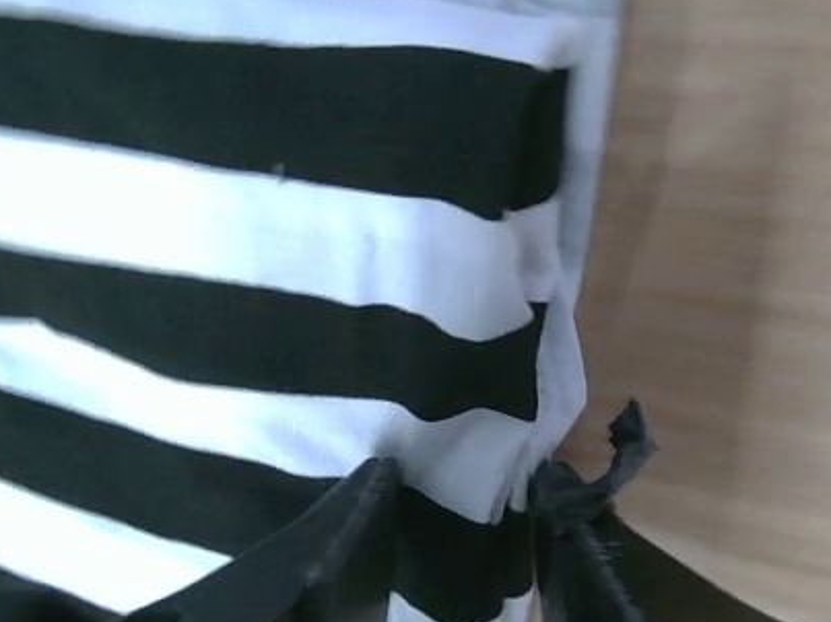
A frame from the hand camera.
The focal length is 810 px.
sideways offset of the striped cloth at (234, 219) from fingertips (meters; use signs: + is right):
-0.039
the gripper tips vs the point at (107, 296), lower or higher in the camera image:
lower
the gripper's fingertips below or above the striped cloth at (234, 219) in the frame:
below
